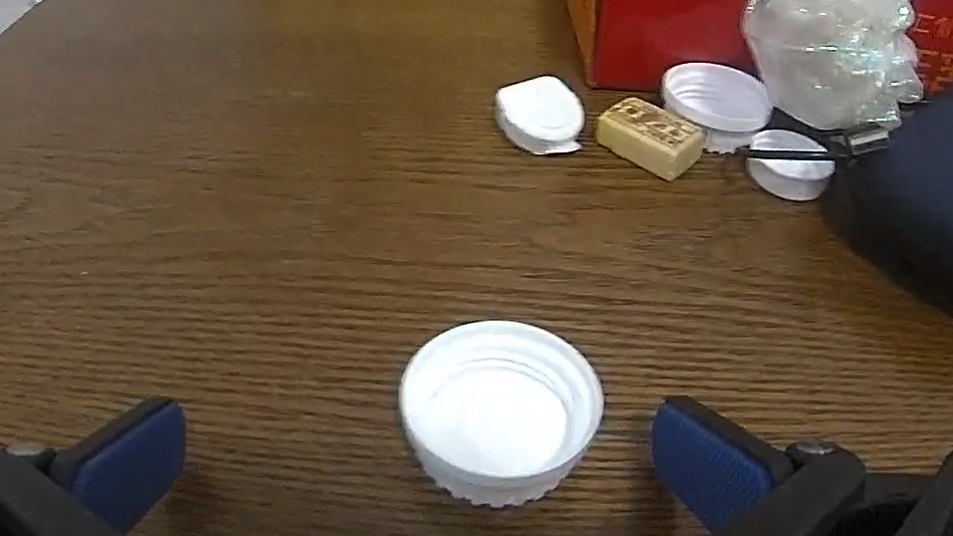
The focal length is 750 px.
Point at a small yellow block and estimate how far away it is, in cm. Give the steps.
Location: (649, 136)
Endpoints: (602, 113), (696, 160)
Span in the image = √((696 - 602)² + (160 - 113)²) = 105 px
True span ≈ 3.5 cm
Depth = focal length · true span / span in the image = 750 · 3.5 / 105 = 25.0 cm
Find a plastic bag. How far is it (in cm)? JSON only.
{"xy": [826, 24], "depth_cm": 20.1}
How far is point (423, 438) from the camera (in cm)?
14.2
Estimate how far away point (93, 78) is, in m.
0.30
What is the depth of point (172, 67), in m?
0.30
